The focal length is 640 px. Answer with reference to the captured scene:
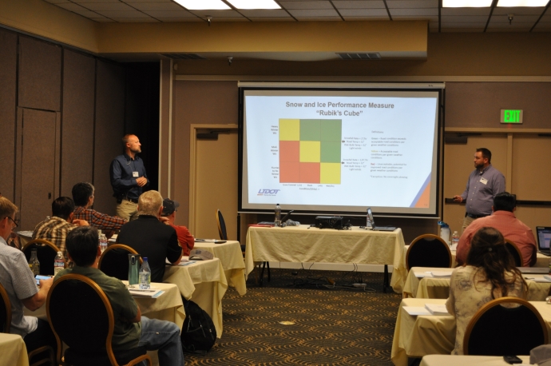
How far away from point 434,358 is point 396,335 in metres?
1.33

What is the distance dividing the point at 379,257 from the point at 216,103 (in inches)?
144

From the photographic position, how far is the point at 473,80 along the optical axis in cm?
883

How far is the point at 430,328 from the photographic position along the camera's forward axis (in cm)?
341

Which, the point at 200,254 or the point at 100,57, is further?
the point at 100,57

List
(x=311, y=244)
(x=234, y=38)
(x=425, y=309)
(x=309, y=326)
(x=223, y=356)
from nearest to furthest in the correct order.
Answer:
(x=425, y=309) < (x=223, y=356) < (x=309, y=326) < (x=311, y=244) < (x=234, y=38)

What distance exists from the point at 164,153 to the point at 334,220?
10.4 feet

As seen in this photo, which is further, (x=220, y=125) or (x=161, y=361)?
(x=220, y=125)

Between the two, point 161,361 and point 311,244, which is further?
point 311,244

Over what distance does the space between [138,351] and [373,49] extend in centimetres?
593

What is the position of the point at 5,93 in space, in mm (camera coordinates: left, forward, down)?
(3028, 7180, -1001)

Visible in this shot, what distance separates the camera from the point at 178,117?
9.56 metres

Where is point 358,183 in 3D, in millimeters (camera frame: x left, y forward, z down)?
(-1159, 8875, 6)

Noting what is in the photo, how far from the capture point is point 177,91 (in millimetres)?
9547

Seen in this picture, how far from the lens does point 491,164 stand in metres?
8.72

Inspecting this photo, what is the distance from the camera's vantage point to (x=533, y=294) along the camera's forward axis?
13.8 ft

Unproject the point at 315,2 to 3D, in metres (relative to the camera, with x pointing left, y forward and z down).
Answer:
(-0.46, 7.42, -2.09)

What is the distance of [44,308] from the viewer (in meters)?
3.83

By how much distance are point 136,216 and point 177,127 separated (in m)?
4.01

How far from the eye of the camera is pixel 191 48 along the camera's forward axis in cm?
870

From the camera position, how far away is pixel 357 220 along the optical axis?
9016 millimetres

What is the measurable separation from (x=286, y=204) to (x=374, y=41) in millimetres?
2519

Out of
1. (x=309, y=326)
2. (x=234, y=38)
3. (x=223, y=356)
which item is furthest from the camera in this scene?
(x=234, y=38)
